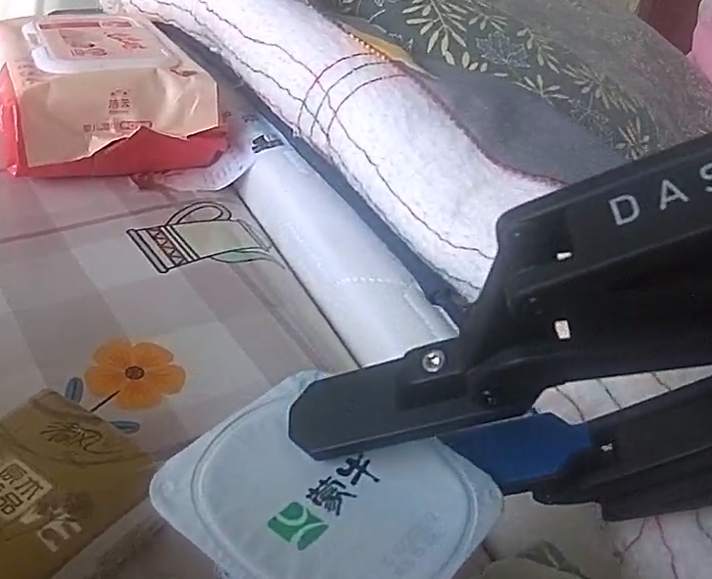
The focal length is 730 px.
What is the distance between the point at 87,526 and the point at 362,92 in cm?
23.0

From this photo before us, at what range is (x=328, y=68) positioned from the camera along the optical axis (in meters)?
0.339

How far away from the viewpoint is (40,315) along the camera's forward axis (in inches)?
10.34

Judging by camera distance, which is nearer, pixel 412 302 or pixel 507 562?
pixel 507 562

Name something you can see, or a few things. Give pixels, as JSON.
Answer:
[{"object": "yogurt cup", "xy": [325, 513]}]

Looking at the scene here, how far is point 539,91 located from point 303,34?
0.135m

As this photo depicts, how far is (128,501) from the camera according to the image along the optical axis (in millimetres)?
174

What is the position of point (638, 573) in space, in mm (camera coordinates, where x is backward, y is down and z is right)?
(-187, 78, 83)

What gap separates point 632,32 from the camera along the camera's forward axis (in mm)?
621

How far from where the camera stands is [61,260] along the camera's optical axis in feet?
0.967

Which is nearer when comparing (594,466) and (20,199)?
(594,466)

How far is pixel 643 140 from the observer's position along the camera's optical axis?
427 millimetres

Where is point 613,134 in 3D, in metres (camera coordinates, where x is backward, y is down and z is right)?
(-0.407, -0.095, 0.151)

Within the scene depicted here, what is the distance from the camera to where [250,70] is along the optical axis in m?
0.374

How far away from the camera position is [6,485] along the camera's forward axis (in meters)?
0.167

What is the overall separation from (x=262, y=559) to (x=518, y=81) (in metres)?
0.335

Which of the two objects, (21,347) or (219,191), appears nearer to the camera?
(21,347)

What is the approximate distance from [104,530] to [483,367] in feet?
0.330
